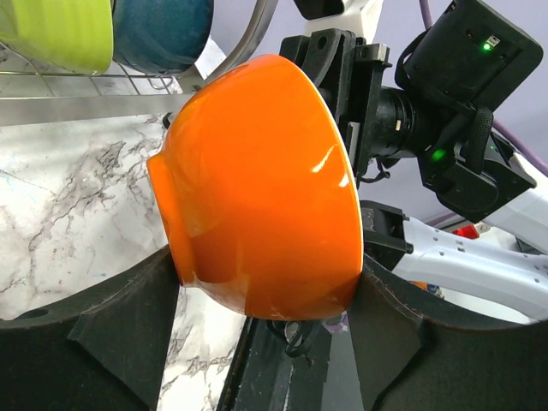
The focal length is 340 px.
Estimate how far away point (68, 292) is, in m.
0.239
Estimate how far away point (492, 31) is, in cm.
21.3
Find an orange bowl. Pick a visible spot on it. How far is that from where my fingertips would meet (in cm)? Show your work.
Where the fingertips would meet: pixel (261, 252), depth ≈ 14.9 cm
Orange bowl: pixel (253, 184), depth ≈ 10.7 cm
Forward = object depth - fingertip depth = 10.7 - 14.9 = -4.2 cm
Right of the fingertips ≈ -0.1 cm
Down from the fingertips ≈ -2.7 cm
Distance = √(forward² + right² + down²) = √((-4.2)² + (-0.1)² + (-2.7)²) = 5.0 cm
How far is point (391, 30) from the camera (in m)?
0.510
